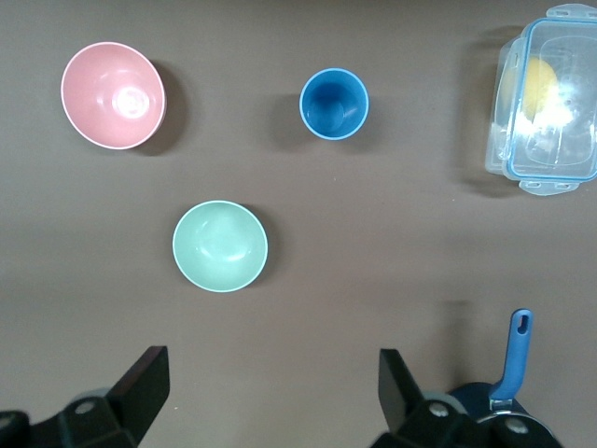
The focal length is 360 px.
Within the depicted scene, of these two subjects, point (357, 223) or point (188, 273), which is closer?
point (188, 273)

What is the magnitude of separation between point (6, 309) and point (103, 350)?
0.542 ft

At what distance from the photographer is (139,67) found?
0.489m

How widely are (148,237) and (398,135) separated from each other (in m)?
0.415

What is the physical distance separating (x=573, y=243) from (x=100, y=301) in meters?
0.769

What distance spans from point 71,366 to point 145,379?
605 mm

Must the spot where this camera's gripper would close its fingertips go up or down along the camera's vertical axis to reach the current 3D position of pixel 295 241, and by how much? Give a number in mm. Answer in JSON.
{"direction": "up", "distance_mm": 35}

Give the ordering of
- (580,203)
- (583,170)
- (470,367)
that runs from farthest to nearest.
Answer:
(470,367) → (580,203) → (583,170)

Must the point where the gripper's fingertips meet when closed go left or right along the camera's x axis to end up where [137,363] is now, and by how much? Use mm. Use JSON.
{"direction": "left", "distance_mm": 50}

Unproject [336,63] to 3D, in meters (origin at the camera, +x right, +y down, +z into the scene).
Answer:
(0.051, -0.234, 0.519)

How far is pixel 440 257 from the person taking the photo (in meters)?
0.577

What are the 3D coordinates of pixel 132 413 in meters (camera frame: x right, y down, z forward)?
(-0.055, 0.062, 0.118)

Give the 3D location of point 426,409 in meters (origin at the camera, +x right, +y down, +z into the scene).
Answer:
(0.037, 0.054, 0.105)

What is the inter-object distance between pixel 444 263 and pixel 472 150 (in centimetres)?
18.1

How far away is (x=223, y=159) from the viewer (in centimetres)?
54.3

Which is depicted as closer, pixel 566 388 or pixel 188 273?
pixel 188 273

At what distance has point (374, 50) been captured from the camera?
1.695 feet

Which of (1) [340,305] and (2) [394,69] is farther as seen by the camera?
(1) [340,305]

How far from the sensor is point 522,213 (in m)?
0.565

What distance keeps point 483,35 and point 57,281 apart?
74.9 centimetres

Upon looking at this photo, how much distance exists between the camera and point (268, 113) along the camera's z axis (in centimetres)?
53.1

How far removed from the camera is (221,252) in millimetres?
567

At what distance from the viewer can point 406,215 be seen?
1.846 ft

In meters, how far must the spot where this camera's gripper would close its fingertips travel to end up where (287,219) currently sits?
0.404

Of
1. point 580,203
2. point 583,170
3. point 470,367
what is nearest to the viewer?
point 583,170

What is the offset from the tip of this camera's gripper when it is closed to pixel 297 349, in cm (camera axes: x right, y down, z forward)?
(0.4, 14.8, 43.9)

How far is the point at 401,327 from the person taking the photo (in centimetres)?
59.8
